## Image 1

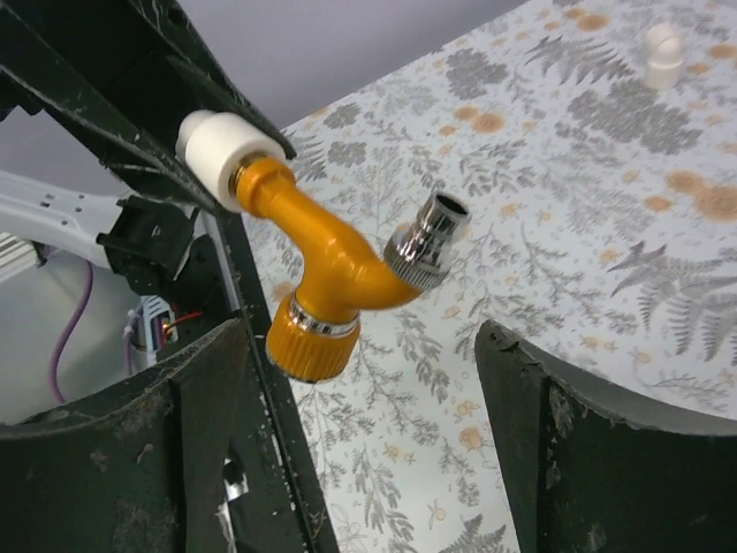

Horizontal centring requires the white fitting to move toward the right.
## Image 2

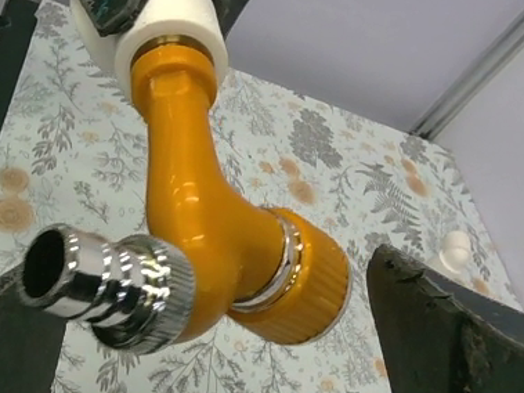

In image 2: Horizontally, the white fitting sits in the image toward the left.
